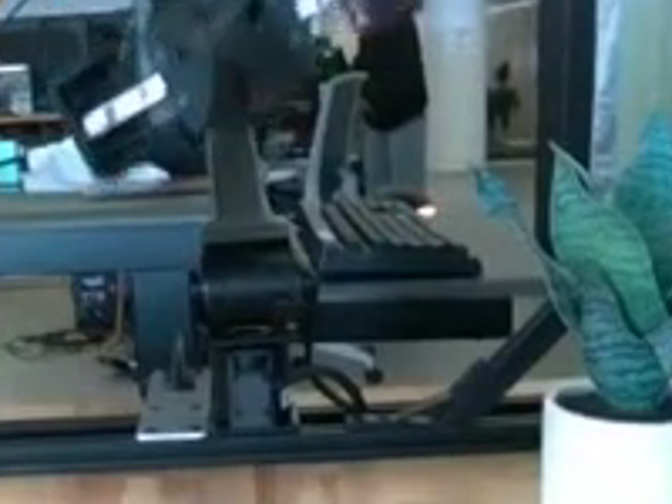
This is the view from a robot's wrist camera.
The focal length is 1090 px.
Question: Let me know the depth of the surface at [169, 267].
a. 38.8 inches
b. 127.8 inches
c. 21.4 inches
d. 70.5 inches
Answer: a

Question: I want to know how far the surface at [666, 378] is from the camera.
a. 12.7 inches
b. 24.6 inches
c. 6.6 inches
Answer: b

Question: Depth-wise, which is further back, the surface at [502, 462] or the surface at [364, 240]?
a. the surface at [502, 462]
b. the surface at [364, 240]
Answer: b

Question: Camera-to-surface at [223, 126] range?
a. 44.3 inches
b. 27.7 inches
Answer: b

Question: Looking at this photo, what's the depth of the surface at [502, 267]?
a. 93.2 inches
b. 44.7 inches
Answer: b

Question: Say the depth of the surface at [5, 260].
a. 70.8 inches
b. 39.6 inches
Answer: b

